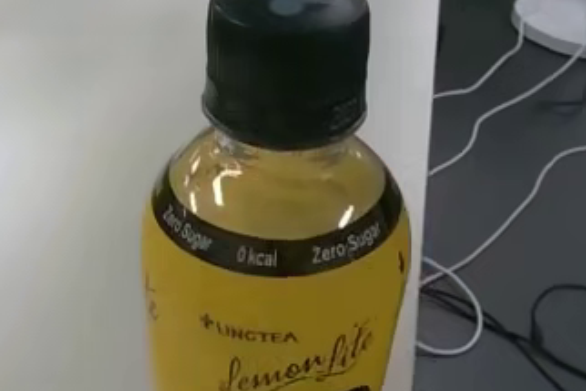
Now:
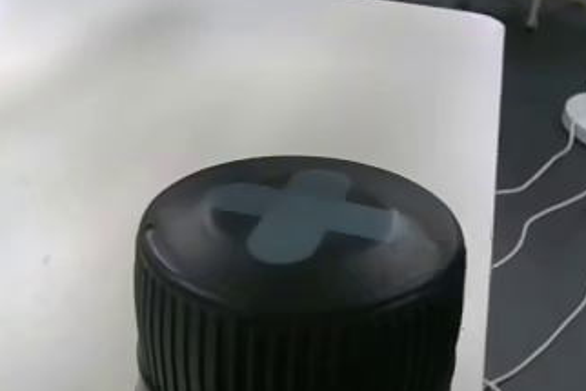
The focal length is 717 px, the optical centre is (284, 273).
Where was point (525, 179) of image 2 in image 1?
[475, 78]
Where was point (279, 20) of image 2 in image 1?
out of view
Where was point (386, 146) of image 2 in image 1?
hidden
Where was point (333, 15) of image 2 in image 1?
out of view
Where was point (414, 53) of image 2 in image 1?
out of view
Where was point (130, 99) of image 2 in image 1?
out of view
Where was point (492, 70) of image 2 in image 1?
out of view
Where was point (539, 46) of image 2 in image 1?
out of view
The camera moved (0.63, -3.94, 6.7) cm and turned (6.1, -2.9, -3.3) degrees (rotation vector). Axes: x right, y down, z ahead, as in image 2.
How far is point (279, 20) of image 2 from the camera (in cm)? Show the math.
Match in image 1: out of view, so can't triangulate
Depth by eye ≈ 76.8 cm
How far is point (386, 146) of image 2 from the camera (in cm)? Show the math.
Match in image 1: hidden, so can't triangulate
Depth by eye ≈ 55.4 cm
